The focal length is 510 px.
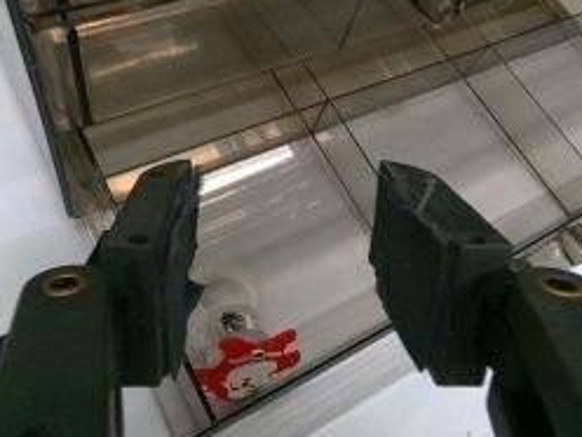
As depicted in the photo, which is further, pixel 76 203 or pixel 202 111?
pixel 202 111

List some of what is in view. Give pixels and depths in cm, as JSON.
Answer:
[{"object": "red-and-white charm", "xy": [245, 362], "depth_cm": 10.8}]

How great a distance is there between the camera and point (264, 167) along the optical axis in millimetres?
161

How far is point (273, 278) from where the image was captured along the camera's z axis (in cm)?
14.7

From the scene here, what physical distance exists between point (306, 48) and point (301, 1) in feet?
0.05

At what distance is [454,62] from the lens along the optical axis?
7.68 inches

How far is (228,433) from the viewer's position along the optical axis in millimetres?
126

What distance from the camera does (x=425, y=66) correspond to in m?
0.18

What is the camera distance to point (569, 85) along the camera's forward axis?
8.47 inches

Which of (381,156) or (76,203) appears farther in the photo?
(381,156)

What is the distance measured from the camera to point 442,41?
201 millimetres

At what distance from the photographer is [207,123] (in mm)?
161

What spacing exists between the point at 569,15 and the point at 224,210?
0.18 meters

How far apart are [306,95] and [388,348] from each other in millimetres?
86

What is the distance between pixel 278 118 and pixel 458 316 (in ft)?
0.35

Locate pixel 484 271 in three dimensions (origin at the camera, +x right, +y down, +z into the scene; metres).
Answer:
(0.027, 0.007, 0.075)

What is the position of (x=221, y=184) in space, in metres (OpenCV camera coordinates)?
(-0.022, -0.011, 0.155)

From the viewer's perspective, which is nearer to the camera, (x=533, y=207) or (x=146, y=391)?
(x=146, y=391)
